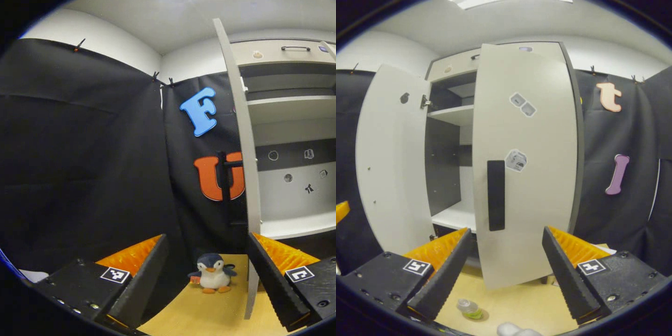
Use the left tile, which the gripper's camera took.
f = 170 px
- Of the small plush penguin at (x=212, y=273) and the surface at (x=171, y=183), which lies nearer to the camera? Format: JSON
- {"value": "small plush penguin at (x=212, y=273)"}
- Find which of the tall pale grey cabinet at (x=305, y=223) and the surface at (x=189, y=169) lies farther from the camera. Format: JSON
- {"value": "surface at (x=189, y=169)"}
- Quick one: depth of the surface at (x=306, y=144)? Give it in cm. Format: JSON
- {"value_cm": 47.8}
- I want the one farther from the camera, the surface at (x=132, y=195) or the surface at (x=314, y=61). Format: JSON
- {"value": "surface at (x=132, y=195)"}
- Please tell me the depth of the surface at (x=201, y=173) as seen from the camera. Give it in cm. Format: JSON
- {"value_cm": 99.3}
